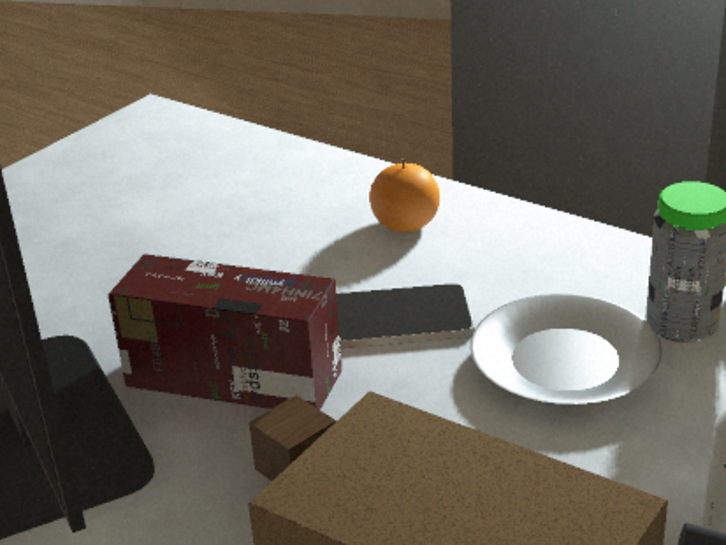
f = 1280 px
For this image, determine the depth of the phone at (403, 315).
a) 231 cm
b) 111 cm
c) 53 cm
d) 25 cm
b
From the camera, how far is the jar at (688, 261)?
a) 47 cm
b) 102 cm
b
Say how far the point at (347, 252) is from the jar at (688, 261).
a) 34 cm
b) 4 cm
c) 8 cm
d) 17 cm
a
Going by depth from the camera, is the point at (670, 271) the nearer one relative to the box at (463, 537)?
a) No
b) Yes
a
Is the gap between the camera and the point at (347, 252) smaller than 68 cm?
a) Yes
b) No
b
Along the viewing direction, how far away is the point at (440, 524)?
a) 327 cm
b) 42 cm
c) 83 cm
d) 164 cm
c
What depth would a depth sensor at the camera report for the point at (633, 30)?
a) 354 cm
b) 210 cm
b
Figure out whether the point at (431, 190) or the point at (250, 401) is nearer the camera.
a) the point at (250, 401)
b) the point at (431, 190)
a
